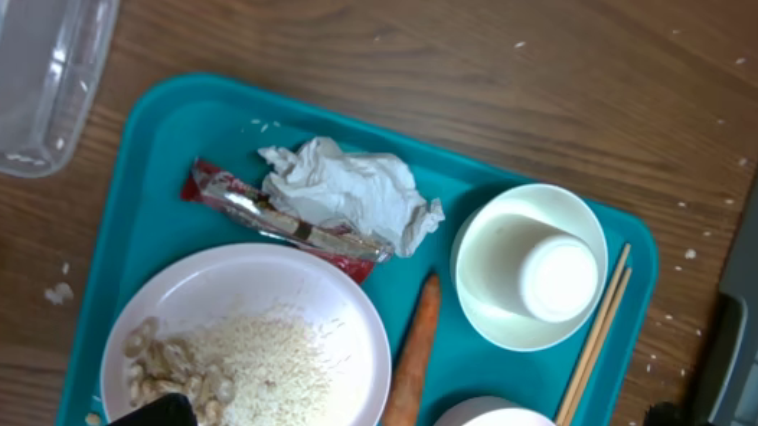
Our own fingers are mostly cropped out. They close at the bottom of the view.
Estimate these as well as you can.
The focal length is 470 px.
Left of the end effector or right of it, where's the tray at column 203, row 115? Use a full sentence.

To reach the tray at column 203, row 115, the hand has to go left.

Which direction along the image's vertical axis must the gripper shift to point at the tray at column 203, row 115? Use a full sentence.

For the jaws to point directly at the tray at column 203, row 115, the camera frame direction is up.

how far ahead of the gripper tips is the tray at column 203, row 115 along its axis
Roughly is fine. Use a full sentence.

The gripper's remaining advance to be level with the tray at column 203, row 115 is 0.24 m.

